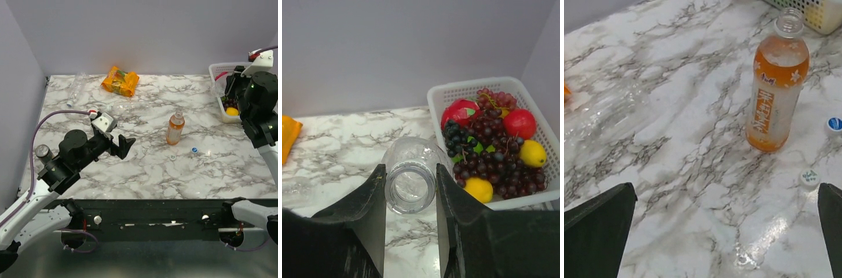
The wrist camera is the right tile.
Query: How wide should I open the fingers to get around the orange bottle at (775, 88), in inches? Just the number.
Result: 2.3
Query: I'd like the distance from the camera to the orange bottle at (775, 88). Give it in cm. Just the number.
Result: 37.7
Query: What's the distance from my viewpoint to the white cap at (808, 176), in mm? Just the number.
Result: 473
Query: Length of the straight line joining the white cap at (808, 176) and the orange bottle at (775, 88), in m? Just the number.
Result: 0.156
